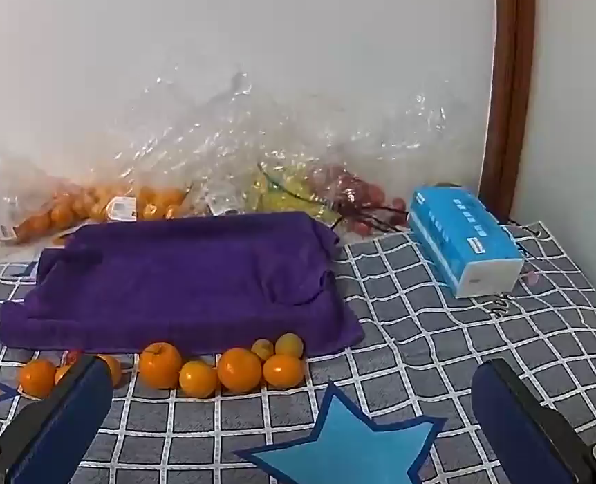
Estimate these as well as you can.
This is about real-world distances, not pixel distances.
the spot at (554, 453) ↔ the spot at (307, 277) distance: 40.3 centimetres
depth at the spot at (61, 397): 8.4 centimetres
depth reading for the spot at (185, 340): 40.0 centimetres
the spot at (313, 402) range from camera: 35.7 centimetres
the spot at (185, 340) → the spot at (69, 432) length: 32.7 centimetres
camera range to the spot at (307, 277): 46.7 centimetres
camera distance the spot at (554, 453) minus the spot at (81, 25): -48.6 centimetres
